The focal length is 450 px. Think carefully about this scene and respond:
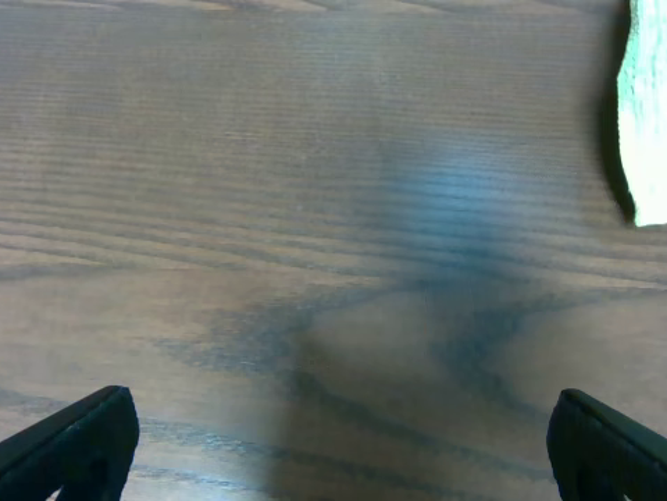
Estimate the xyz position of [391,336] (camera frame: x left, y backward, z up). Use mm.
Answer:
(-25, -197, -37)

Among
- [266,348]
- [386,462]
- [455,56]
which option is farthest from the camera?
[455,56]

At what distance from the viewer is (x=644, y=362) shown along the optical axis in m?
0.187

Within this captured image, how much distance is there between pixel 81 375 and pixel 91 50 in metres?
0.202

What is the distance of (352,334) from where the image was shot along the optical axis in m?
0.198

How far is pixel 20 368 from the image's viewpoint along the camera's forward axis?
0.654 ft

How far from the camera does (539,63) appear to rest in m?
0.259

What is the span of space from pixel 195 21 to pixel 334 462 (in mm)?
270

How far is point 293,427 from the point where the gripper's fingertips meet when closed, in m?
0.098

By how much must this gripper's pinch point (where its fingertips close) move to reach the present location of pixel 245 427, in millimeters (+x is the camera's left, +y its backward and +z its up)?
(36, -90, -39)

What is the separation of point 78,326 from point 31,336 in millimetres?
22

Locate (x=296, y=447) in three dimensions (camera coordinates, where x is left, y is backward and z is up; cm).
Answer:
(1.5, -18.1, -7.9)

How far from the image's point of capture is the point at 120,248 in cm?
22.2

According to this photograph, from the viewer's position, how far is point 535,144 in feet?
0.771

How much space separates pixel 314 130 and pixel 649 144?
0.166m

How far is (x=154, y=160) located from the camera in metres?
0.243

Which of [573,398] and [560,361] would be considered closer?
[573,398]

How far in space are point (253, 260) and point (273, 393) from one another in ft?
0.203

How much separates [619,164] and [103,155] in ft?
0.894

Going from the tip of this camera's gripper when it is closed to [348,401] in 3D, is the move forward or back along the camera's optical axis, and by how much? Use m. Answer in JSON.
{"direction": "forward", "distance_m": 0.091}

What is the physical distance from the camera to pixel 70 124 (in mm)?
257

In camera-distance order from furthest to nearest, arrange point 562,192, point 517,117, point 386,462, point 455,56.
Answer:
1. point 455,56
2. point 517,117
3. point 562,192
4. point 386,462

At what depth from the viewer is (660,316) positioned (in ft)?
0.638

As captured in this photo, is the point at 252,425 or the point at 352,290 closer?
the point at 252,425

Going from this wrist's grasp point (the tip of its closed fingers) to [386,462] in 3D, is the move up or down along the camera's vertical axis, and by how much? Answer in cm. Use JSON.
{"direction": "down", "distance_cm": 4.9}

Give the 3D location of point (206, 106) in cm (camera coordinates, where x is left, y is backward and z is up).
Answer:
(7.3, -25.8, 8.2)

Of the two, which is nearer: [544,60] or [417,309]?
[417,309]
